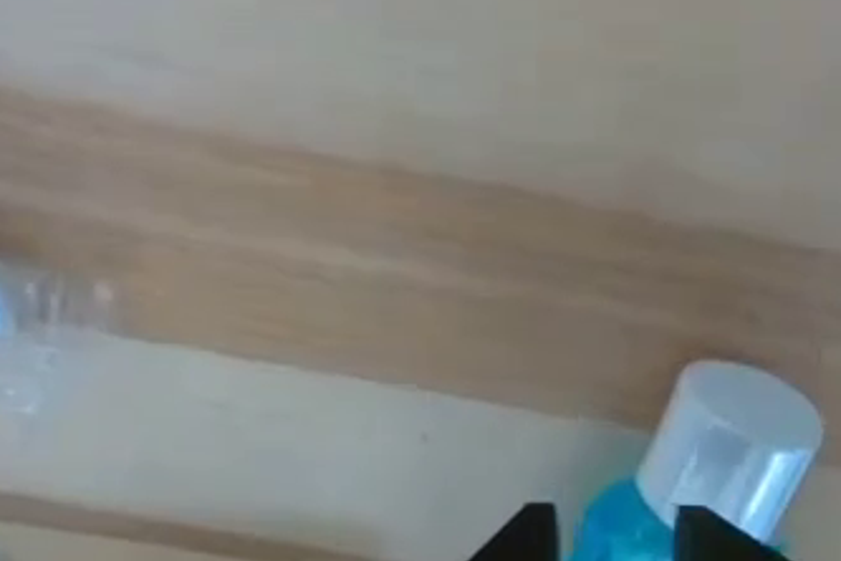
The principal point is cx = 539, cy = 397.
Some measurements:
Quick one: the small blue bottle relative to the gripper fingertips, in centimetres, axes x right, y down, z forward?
(2.0, -1.2, 1.5)
